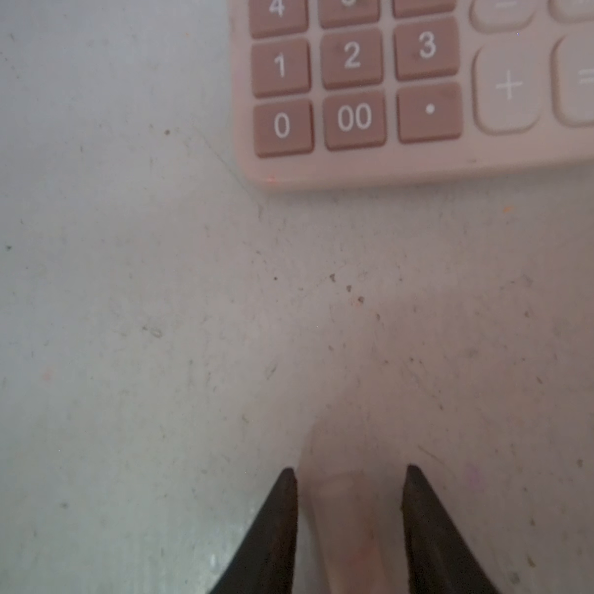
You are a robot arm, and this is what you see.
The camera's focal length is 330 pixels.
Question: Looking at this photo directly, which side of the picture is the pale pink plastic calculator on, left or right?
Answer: Right

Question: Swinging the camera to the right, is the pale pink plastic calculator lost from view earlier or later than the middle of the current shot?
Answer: Later

